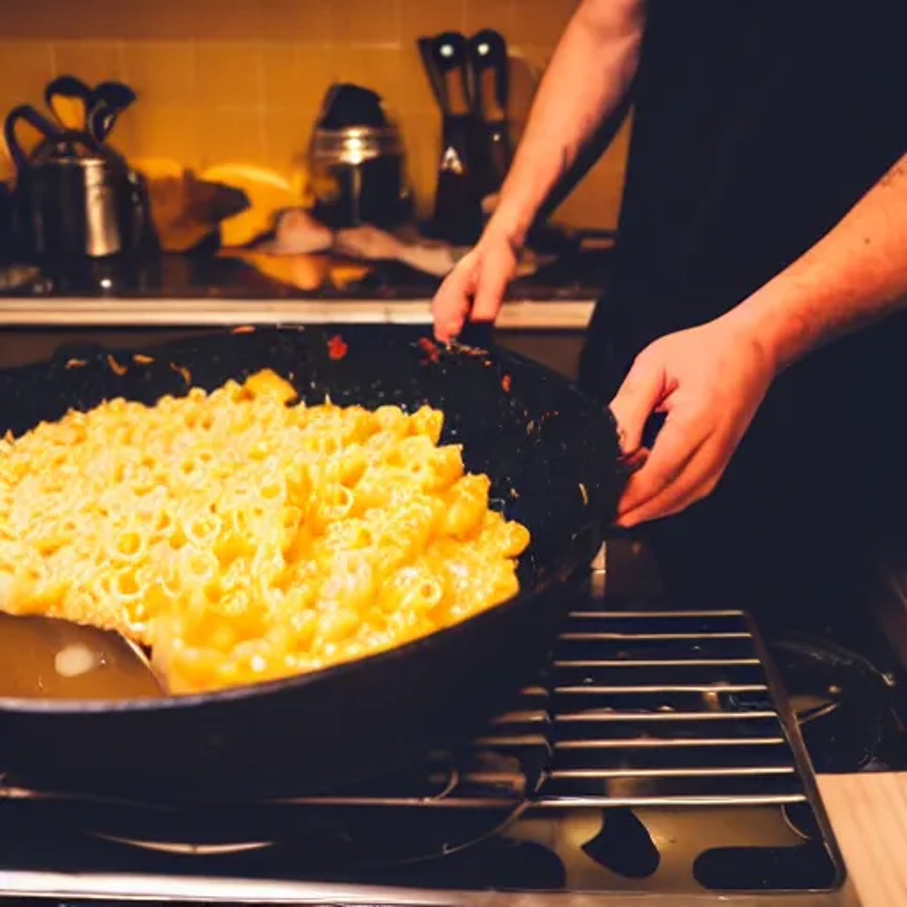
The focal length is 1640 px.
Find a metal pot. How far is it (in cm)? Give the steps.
Pixel: (82, 208)
Edges: (23, 202), (144, 215)
Apparent size = sqrt((144 - 23)^2 + (215 - 202)^2) = 122 px
Physical size ≈ 16.0 cm
Distance = focal length * physical size / apparent size = 1640 * 16.0 / 122 = 215.1 cm
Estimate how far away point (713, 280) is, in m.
1.688
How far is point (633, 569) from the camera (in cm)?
149.8
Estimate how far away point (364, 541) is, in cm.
133.7
